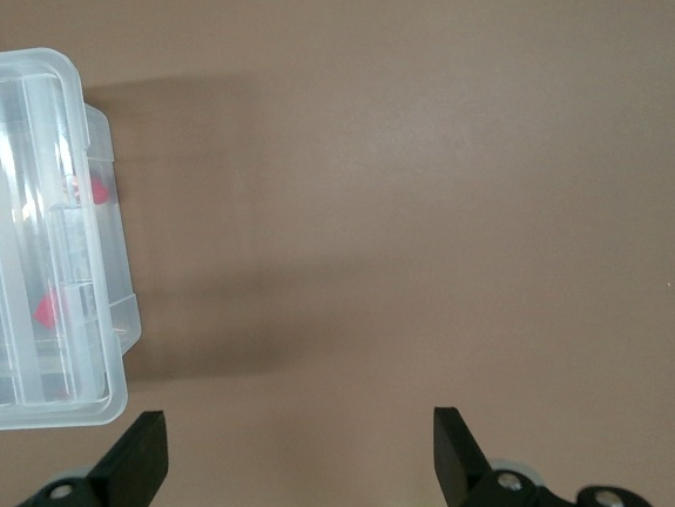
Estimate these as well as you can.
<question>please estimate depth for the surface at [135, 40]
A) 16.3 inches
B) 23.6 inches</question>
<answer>B</answer>
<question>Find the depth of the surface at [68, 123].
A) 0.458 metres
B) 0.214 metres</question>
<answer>A</answer>
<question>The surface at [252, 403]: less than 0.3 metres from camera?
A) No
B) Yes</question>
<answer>A</answer>
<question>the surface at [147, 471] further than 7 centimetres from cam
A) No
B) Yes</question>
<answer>B</answer>
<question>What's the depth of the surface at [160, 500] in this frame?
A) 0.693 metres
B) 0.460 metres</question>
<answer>A</answer>
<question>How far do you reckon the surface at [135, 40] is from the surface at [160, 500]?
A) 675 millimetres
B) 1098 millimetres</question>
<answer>A</answer>
